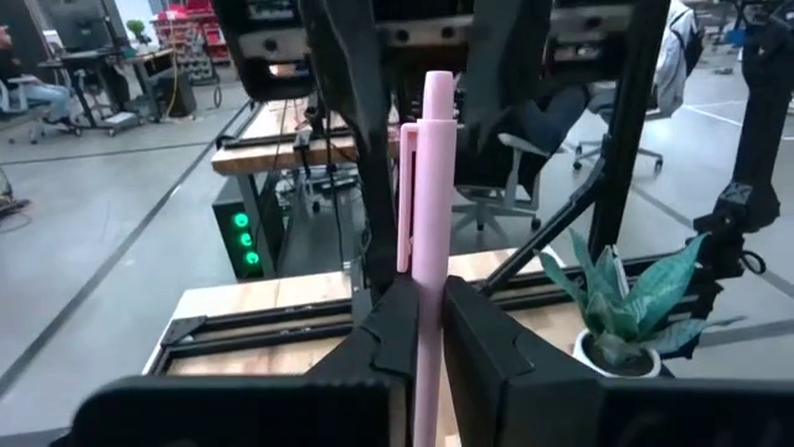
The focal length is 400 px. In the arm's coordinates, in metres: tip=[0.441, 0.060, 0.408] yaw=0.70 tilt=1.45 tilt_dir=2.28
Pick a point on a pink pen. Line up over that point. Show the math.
Pink pen: pixel (431, 224)
Going straight down, the gripper lands at: (436, 297)
Error right in the picture ≈ 0.000 m
Error up in the picture ≈ 0.001 m
Picture right, in the arm's axes = (cos(yaw), sin(yaw)) = (cos(0.70), sin(0.70)) = (0.765, 0.644)
Picture up, in the arm's axes = (-sin(yaw), cos(yaw)) = (-0.644, 0.765)
Move = error right × picture right + error up × picture up = 0.000 × (0.765, 0.644) + 0.001 × (-0.644, 0.765) = (-0.001, 0.001) m
Goal = tip + move = (0.441, 0.060) + (-0.001, 0.001) = (0.440, 0.061) m
Length of the move = √((-0.001)² + 0.001²) = 0.001 m
Lined up already (within 0.02 m)? 0.001 < 0.02, so yes
